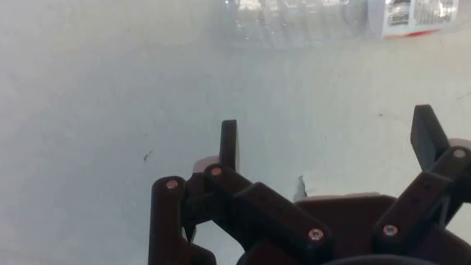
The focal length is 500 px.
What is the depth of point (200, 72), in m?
0.43
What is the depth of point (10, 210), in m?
0.54
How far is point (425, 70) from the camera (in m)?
0.43
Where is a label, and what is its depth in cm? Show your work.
Pixel: (415, 11)
Edge pixels: (384, 12), (457, 12)
Apparent size = 457 - 384 = 73 px
Actual size ≈ 4.8 cm
Distance = focal length · actual size / apparent size = 500 · 4.8 / 73 = 32.9 cm
